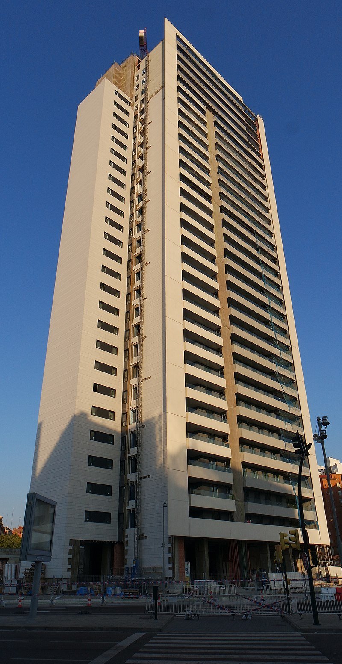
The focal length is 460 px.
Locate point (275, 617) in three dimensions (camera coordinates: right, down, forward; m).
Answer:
(4.95, 13.56, 22.02)

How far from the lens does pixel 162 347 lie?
4850 centimetres

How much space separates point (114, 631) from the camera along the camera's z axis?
689 inches

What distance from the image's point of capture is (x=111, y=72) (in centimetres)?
7562

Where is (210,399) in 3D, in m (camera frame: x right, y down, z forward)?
(4.37, 7.41, 51.12)

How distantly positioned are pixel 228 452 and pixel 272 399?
13646mm

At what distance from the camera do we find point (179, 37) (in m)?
73.9

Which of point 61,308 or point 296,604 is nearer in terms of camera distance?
point 296,604

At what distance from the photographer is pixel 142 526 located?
4397 centimetres

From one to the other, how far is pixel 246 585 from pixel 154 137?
55422 millimetres

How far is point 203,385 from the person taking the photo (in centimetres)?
5362

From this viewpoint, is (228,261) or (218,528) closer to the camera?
(218,528)

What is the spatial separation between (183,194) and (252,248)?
50.8ft

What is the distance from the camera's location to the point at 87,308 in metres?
52.5

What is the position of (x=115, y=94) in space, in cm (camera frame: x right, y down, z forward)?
(-846, -3599, 7025)

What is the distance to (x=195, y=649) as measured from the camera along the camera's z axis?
13242 mm

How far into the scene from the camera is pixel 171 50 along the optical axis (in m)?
70.1

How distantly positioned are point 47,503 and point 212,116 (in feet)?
231

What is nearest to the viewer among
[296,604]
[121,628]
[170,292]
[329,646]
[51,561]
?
[329,646]

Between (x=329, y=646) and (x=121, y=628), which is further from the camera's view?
(x=121, y=628)

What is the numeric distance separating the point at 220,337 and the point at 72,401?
19844 millimetres

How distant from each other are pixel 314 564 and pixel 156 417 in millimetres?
26958

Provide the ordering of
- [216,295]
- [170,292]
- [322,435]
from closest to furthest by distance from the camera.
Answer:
[322,435] < [170,292] < [216,295]
